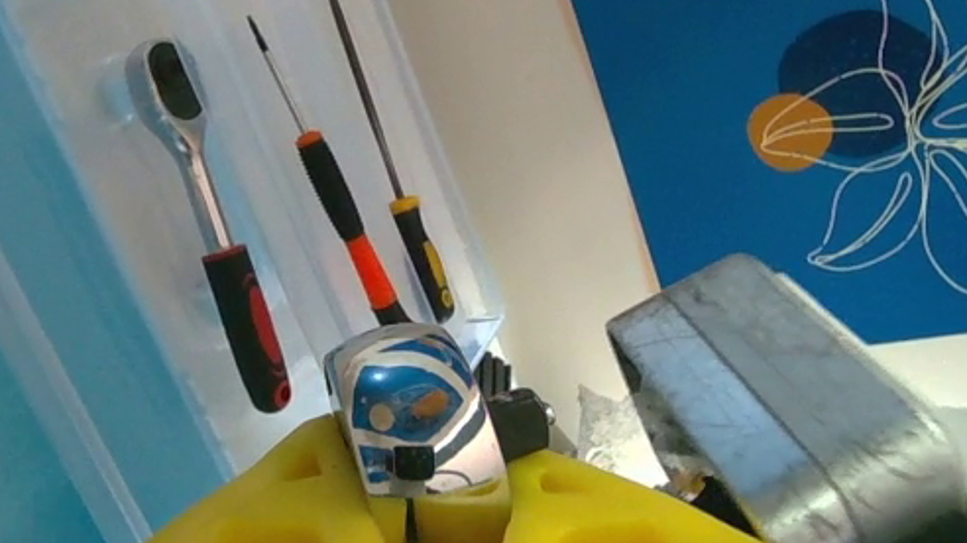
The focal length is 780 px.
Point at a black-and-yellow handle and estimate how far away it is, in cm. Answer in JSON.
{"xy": [405, 209], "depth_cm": 35.7}
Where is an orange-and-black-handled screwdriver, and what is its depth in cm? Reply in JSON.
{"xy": [323, 168], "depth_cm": 30.8}
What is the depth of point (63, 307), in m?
0.26
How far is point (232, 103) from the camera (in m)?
0.30
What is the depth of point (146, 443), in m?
0.27
